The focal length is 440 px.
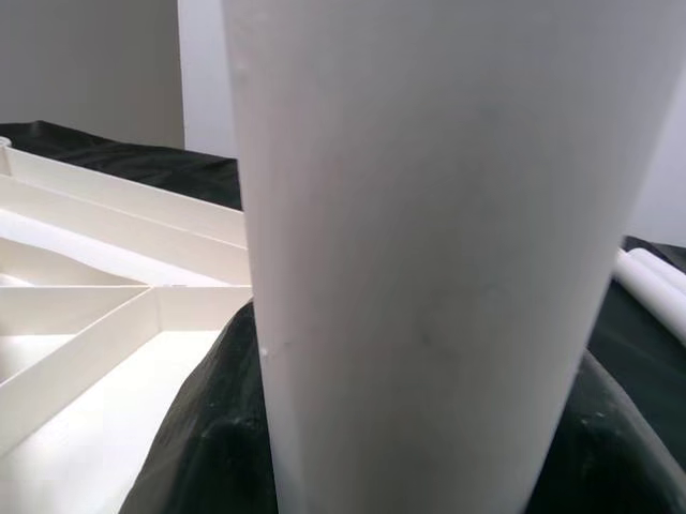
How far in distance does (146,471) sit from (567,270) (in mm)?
60

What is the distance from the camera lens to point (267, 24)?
0.045 meters

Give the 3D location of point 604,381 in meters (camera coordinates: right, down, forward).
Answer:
(0.038, 0.019, 0.064)

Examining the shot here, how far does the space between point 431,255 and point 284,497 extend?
0.042 m

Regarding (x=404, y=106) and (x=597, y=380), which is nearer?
(x=404, y=106)

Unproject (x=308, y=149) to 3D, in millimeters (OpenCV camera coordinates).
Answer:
(-4, -11, 48)

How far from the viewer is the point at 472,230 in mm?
48

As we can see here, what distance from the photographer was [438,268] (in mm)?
50

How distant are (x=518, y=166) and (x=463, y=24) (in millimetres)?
15

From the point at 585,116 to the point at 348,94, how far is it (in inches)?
0.96

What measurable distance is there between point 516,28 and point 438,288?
2.8 cm

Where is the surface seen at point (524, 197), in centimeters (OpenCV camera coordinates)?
(1.9, -0.6, 4.7)

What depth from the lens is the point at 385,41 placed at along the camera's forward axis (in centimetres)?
4.2

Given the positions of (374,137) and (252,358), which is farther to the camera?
(252,358)

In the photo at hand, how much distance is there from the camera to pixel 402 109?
43mm

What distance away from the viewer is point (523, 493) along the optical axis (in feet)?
0.198

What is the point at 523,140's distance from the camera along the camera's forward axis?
44 mm

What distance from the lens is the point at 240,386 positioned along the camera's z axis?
6.1cm

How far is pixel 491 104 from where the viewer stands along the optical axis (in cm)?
4.3
